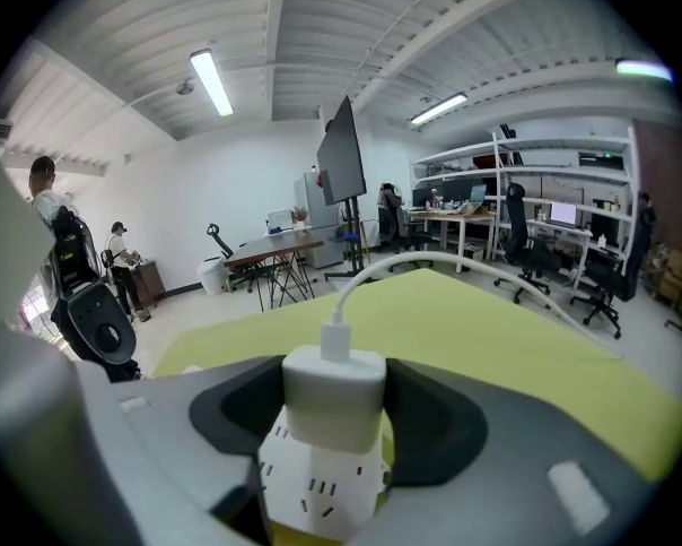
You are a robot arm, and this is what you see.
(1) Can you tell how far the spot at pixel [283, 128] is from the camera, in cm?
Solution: 239.1 cm
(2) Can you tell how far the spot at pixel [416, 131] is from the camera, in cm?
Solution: 318.6 cm
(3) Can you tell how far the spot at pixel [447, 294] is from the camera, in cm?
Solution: 29.1 cm
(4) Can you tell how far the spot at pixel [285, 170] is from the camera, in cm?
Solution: 260.8 cm
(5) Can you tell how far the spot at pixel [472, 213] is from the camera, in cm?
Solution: 186.8 cm
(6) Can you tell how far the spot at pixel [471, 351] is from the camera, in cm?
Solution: 16.6 cm
